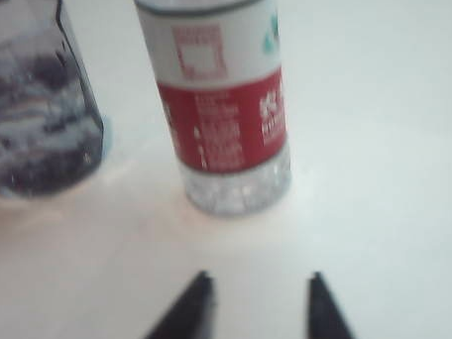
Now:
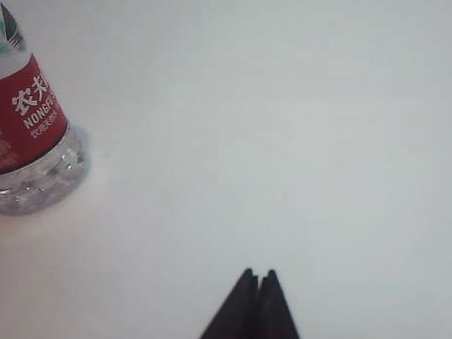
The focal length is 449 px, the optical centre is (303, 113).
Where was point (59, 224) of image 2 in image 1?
[250, 234]
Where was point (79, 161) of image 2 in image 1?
[281, 170]
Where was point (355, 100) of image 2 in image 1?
out of view
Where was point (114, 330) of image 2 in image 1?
out of view
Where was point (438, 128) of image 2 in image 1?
out of view
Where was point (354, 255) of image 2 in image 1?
out of view
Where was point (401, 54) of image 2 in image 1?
out of view
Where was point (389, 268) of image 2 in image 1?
out of view
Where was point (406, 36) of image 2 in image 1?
out of view
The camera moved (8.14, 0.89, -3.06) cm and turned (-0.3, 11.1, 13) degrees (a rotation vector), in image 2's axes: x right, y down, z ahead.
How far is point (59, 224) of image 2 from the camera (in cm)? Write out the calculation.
Same point in image 1: (250, 234)
Lens distortion: small
Corrected for the turn = (250, 234) rotated by (0.3, -11.1, -13) degrees = (190, 255)
Shift in x = 190 − 59 = 131 px
Pixels from centre = 190 − 303 = -113 px
Depth = (focal length × move right − pixels from centre × move ahead) ÷ shift = (449 × 8.14 − (-113) × (-3.06)) ÷ 131 = (3654.86 − 345.78) ÷ 131 = 3309.08 ÷ 131 = 25.3 cm
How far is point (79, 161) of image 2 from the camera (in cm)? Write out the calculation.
Same point in image 1: (281, 170)
Lens distortion: small
Corrected for the turn = (281, 170) rotated by (0.3, -11.1, -13) degrees = (206, 183)
Shift in x = 206 − 79 = 127 px
Pixels from centre = 206 − 303 = -97 px
Depth = (focal length × move right − pixels from centre × move ahead) ÷ shift = (449 × 8.14 − (-97) × (-3.06)) ÷ 127 = (3654.86 − 296.82) ÷ 127 = 3358.04 ÷ 127 = 26.4 cm
